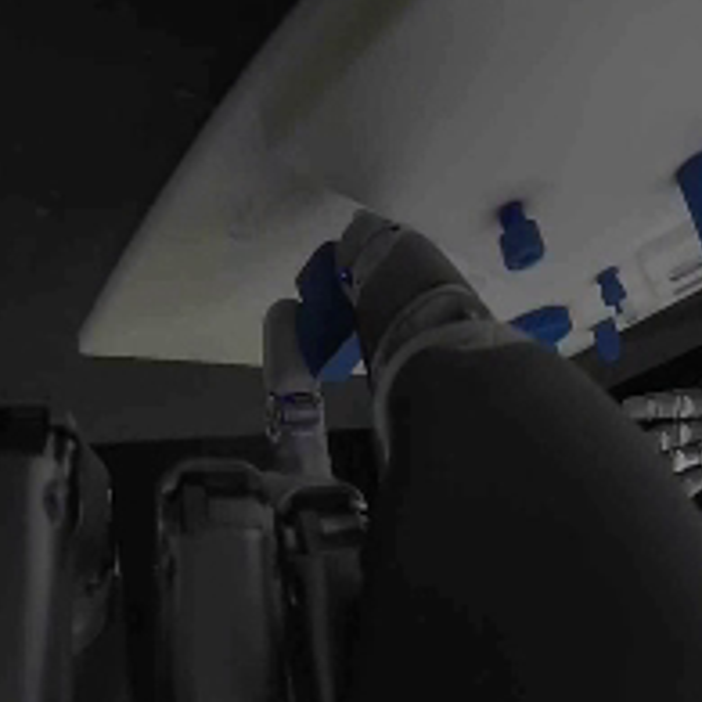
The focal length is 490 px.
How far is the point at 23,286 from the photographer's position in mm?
140

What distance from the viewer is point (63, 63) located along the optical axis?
0.09 metres

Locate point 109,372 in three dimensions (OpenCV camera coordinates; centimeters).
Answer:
(-10.8, 0.6, 20.4)

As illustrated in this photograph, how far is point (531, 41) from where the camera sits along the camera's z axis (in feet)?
0.29

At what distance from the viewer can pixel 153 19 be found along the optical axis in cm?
8.8

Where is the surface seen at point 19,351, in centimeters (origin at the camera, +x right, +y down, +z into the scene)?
(-12.9, -0.3, 16.7)

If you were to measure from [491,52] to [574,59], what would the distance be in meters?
0.02

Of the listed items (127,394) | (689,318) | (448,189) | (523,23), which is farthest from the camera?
(689,318)

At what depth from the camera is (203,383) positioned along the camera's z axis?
9.52 inches

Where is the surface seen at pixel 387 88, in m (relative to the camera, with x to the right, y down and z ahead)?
(0.007, -0.043, 0.094)

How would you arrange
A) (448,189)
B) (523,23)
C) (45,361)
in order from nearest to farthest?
(523,23) → (448,189) → (45,361)

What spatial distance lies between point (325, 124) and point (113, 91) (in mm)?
49

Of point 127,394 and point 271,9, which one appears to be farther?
point 127,394

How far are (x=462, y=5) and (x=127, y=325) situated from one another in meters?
0.14

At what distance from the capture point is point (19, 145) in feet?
0.33

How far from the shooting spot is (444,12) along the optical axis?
0.267 ft

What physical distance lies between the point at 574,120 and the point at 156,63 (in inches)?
3.95

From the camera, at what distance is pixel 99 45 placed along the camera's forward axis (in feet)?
0.29

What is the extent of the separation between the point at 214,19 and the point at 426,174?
0.06m

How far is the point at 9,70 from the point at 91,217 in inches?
1.85

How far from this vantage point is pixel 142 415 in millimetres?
256

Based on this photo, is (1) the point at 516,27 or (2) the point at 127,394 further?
(2) the point at 127,394

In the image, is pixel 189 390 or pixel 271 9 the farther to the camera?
pixel 189 390
